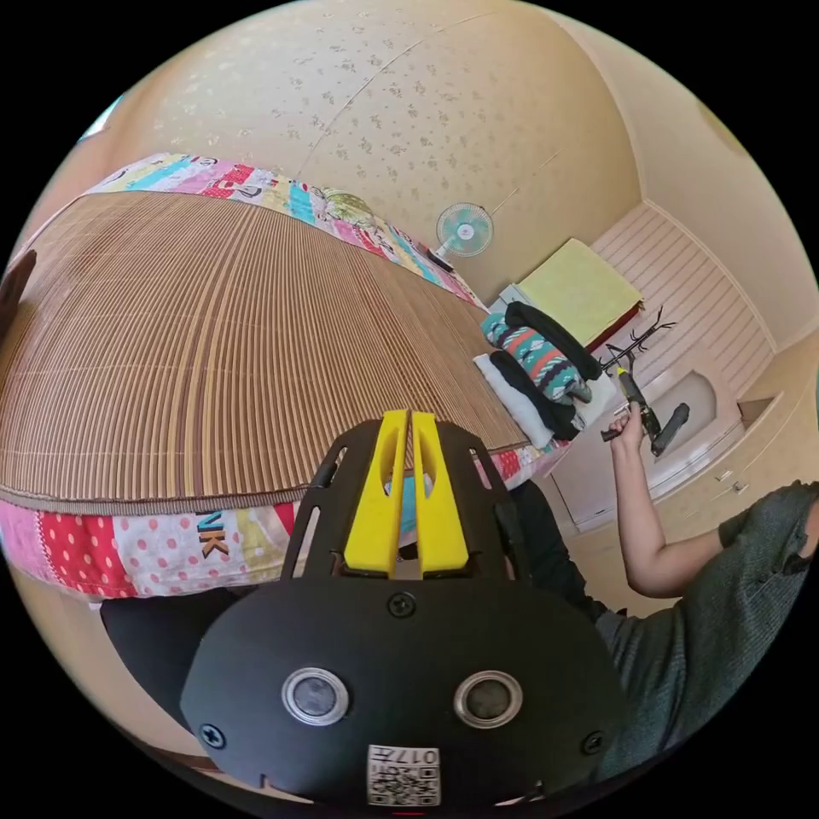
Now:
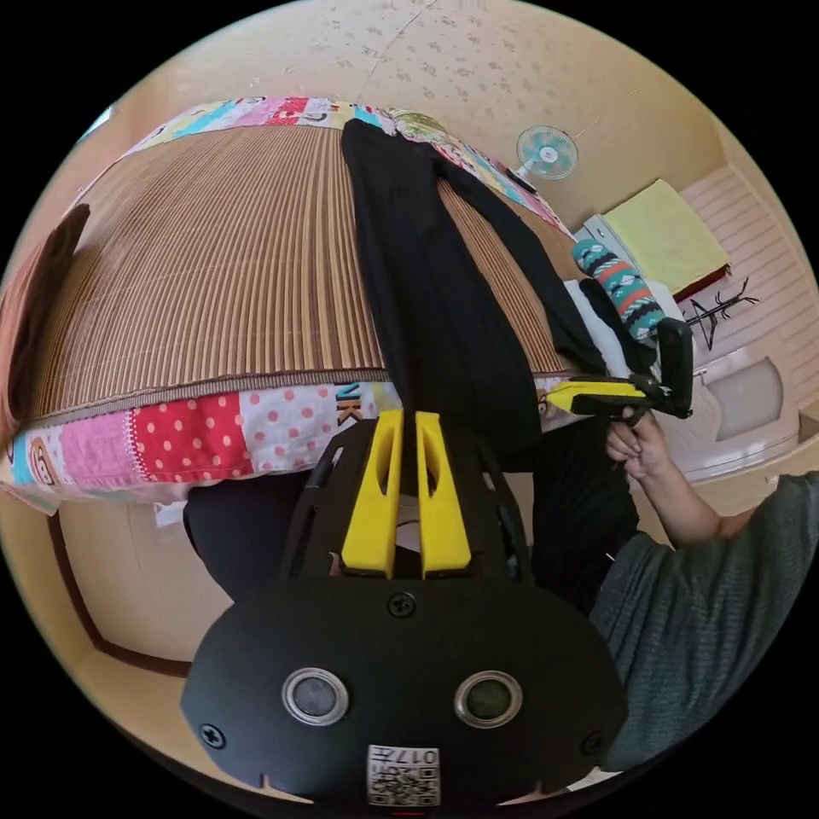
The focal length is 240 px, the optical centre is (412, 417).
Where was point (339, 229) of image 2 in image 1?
[225, 327]
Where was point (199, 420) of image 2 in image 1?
[86, 537]
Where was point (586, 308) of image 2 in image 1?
[498, 380]
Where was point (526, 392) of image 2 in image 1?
hidden
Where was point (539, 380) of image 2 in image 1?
hidden
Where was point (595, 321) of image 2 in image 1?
[508, 392]
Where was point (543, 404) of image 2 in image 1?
hidden
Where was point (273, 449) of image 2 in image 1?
[150, 575]
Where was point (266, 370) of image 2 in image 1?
[133, 496]
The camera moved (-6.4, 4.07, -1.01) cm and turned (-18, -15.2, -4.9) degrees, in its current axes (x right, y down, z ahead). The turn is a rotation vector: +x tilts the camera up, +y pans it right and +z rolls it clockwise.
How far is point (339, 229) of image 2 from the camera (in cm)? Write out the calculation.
Same point in image 1: (225, 327)
Lens distortion: too large to triangulate
Depth ≈ 25.4 cm
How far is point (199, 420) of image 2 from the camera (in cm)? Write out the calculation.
Same point in image 1: (86, 537)
Lens distortion: too large to triangulate
Depth ≈ 15.2 cm
